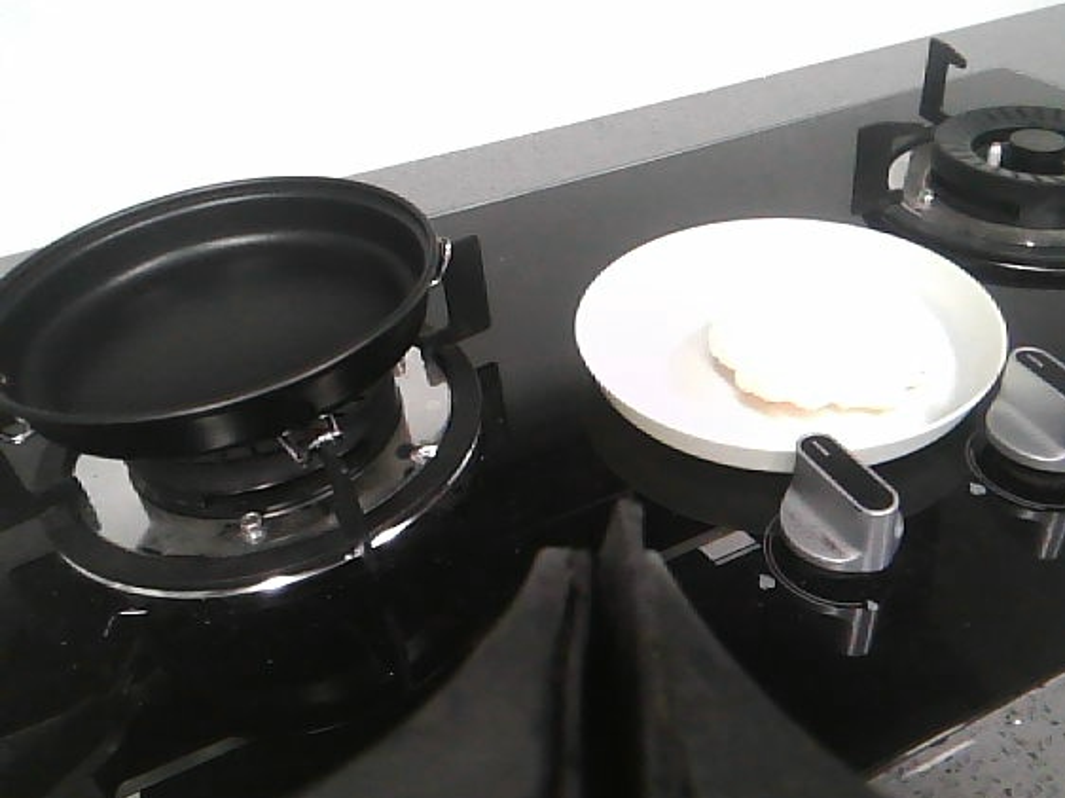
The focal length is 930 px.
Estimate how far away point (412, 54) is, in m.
0.604
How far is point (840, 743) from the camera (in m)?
0.275
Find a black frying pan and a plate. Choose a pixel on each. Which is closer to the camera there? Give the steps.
Black frying pan: at (203, 319), depth ~ 36.9 cm
Plate: at (647, 313), depth ~ 43.6 cm
Comparison: 36.9 < 43.6
Closer: black frying pan
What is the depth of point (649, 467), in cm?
37.3
